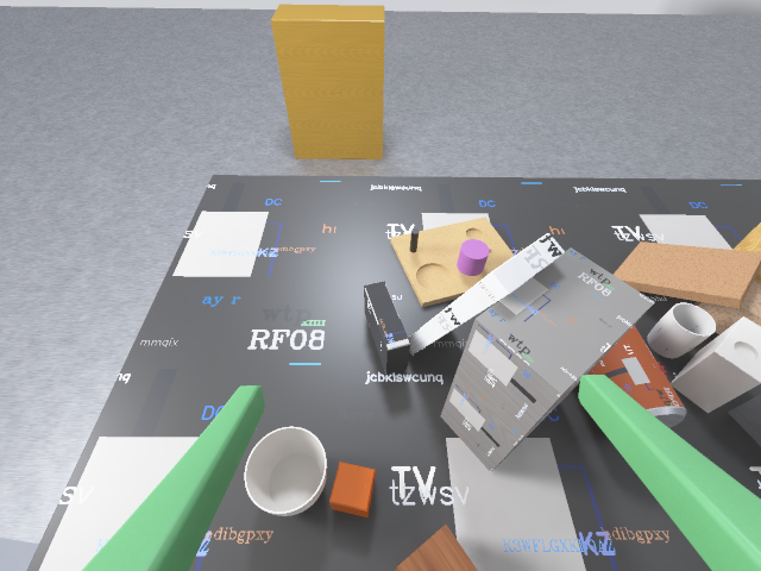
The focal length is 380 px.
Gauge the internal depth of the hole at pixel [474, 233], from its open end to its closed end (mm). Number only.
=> 4
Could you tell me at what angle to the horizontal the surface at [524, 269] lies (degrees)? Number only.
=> 22
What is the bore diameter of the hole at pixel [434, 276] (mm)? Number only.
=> 45
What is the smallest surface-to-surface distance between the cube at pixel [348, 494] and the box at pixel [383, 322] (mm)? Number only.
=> 97
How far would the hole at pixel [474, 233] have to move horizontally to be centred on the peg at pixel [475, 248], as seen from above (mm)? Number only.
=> 60
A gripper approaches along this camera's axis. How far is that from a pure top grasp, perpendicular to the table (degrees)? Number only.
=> 39
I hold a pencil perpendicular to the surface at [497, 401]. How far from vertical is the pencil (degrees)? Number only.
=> 90
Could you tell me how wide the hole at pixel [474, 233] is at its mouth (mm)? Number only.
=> 24
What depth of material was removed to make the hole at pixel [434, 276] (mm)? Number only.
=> 5
